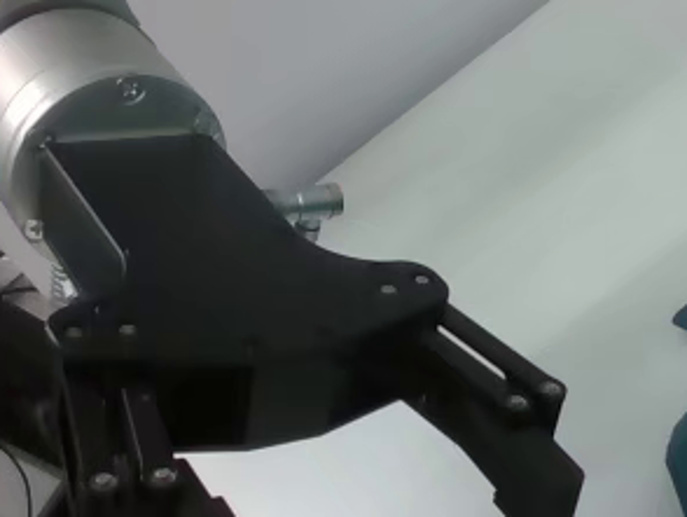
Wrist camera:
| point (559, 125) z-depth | 66.0 centimetres |
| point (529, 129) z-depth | 68.1 centimetres |
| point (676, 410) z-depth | 43.7 centimetres |
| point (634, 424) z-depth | 44.6 centimetres |
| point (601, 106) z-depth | 64.7 centimetres |
